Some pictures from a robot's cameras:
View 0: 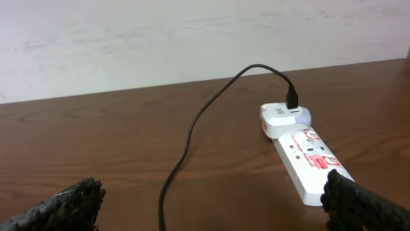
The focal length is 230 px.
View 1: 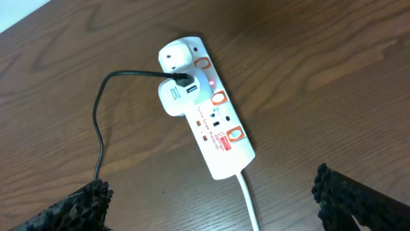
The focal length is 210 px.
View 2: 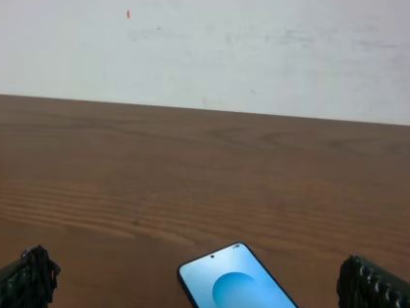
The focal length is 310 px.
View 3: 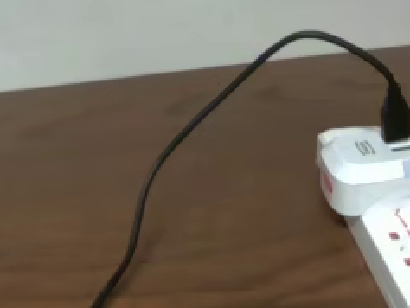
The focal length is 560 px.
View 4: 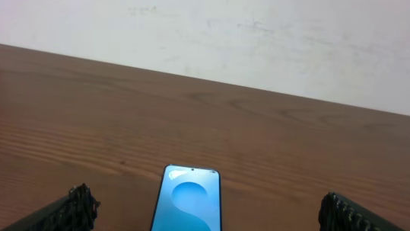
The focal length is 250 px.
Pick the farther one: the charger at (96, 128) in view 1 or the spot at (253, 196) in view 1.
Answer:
charger at (96, 128) in view 1
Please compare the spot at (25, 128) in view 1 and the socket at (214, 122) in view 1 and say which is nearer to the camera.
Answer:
socket at (214, 122) in view 1
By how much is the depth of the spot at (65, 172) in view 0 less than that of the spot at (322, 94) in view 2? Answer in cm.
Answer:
21.7
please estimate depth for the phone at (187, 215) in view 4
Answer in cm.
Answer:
26.8
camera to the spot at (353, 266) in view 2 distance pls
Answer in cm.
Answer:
9.3
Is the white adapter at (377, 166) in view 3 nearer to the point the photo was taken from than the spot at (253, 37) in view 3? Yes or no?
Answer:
yes
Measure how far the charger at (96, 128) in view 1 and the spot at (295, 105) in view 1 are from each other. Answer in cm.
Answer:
31.2
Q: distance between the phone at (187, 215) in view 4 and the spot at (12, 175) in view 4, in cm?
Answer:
20.9
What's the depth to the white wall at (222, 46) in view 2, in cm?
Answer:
55.4
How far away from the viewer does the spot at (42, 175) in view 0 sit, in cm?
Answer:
36.6
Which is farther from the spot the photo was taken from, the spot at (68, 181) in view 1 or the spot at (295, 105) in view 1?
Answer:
spot at (68, 181) in view 1
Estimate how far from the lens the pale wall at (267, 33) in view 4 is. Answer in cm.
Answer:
55.3
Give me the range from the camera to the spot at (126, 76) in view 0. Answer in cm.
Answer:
60.5
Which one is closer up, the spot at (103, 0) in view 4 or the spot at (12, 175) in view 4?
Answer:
spot at (12, 175) in view 4
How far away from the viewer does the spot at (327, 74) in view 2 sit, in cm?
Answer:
56.5
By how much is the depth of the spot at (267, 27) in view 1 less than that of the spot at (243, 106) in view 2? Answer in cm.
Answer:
30.5
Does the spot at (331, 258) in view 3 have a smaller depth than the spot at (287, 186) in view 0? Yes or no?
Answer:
no
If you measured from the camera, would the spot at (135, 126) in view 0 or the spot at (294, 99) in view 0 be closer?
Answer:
spot at (294, 99) in view 0
